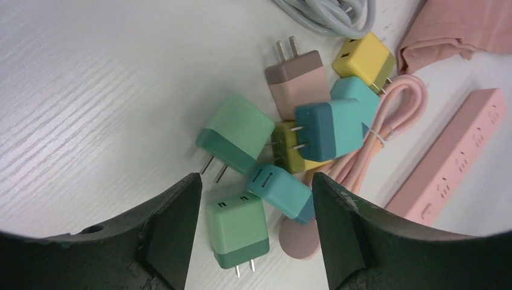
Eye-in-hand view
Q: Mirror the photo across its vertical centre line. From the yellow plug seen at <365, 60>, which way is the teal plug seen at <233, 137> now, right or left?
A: Right
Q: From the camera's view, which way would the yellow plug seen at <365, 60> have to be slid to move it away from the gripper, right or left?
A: Right
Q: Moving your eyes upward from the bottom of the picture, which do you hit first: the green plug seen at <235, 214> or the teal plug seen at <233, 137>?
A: The green plug
